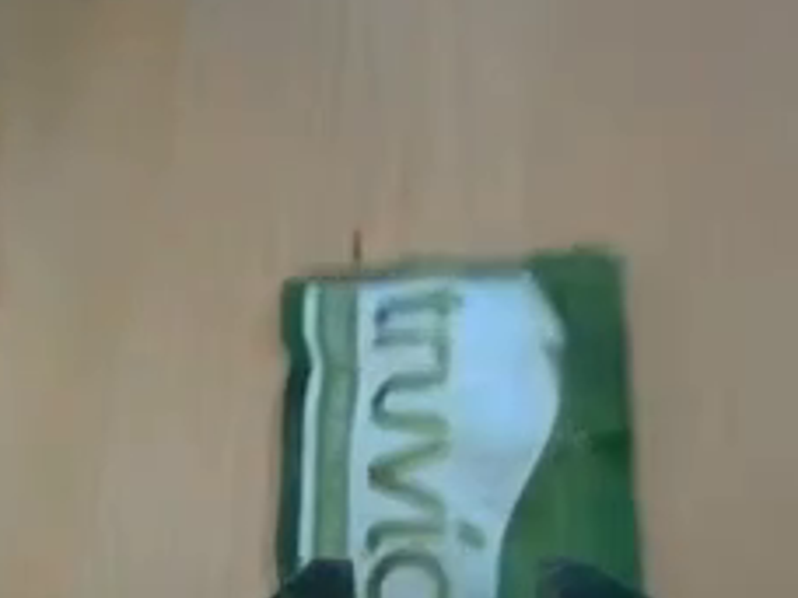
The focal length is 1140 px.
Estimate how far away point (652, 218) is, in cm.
13.2
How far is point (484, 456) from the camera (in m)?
0.123
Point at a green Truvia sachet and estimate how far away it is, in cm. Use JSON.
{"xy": [456, 414], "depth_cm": 12.5}
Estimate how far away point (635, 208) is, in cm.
13.2
